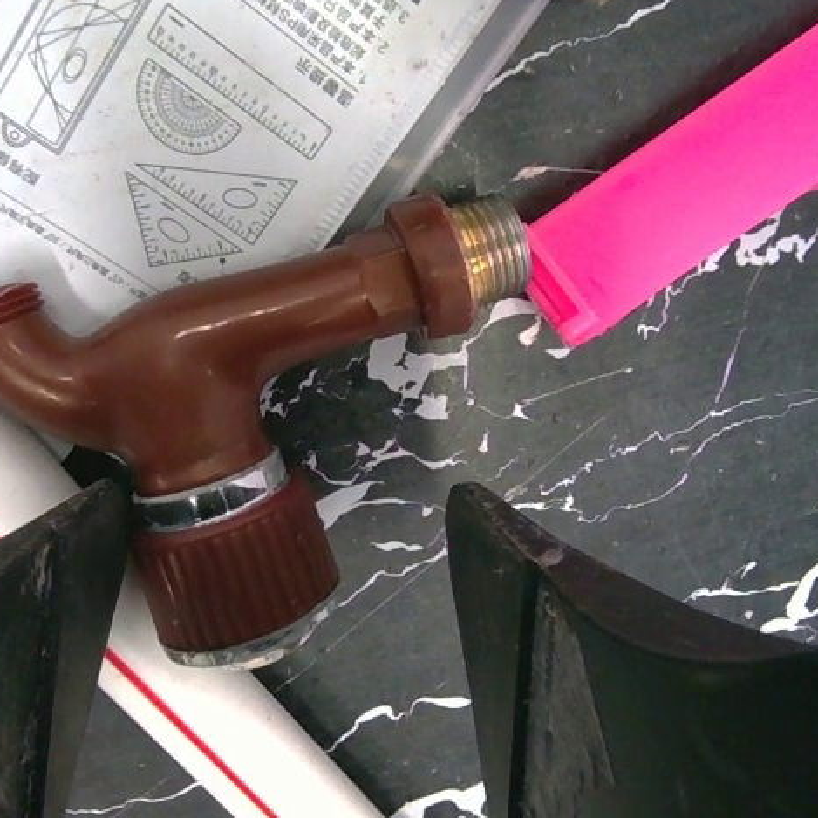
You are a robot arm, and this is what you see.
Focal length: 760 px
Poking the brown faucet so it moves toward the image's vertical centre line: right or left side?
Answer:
left
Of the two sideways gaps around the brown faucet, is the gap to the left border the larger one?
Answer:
no
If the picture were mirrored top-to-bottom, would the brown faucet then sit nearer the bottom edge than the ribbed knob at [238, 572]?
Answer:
yes
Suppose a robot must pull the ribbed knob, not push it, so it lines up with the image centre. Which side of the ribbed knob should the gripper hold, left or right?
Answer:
right
